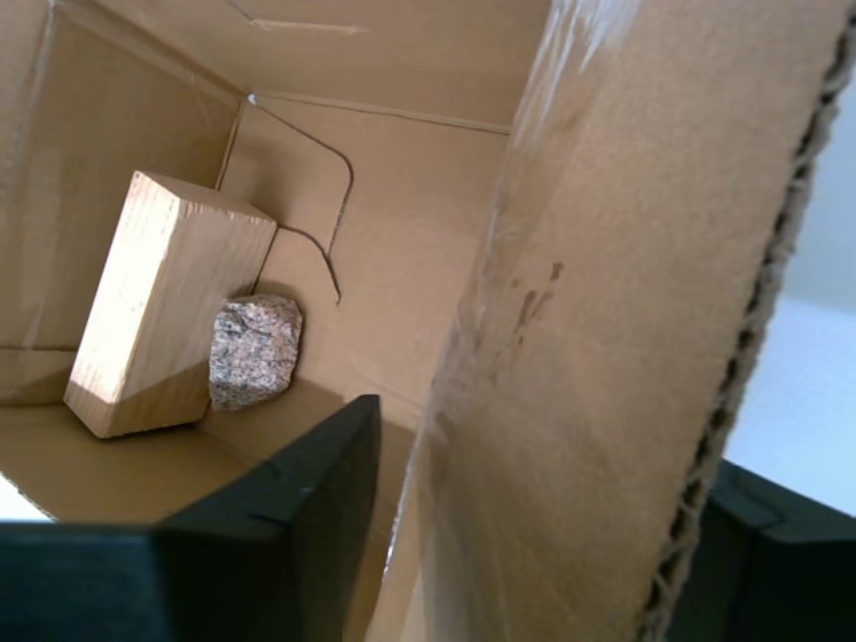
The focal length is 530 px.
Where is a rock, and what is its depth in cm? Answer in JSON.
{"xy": [257, 328], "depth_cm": 25.4}
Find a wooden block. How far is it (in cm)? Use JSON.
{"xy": [189, 248], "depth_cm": 23.7}
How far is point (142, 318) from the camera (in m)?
0.23
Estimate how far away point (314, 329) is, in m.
0.27
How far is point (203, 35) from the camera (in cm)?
23.1
